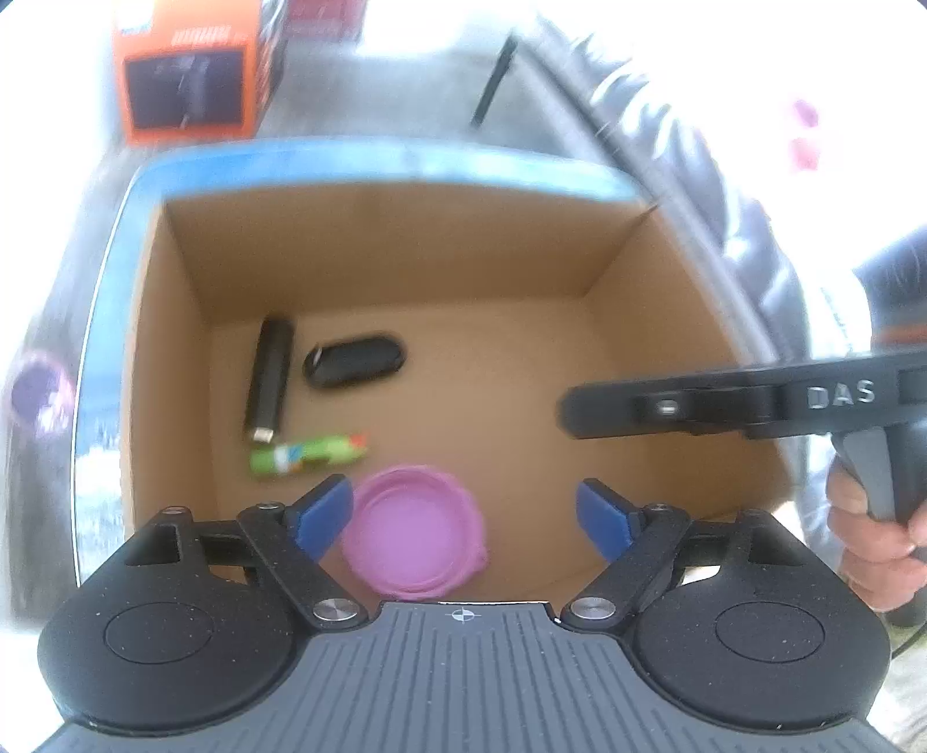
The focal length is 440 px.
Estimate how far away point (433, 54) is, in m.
1.49
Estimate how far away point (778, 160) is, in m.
0.55
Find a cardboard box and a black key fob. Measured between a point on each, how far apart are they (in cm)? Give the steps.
Cardboard box: at (516, 296), depth ≈ 32.3 cm
Black key fob: at (371, 357), depth ≈ 25.8 cm
Gap in the image plane ≈ 10.7 cm
Depth gap = 32.3 - 25.8 = 6.5 cm
Straight-line distance = sqrt(gap in the image plane^2 + depth gap^2) = sqrt(10.7^2 + 6.5^2) = 12.5 cm
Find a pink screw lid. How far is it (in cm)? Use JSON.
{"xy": [413, 537], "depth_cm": 20.5}
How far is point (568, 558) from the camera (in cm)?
24.4
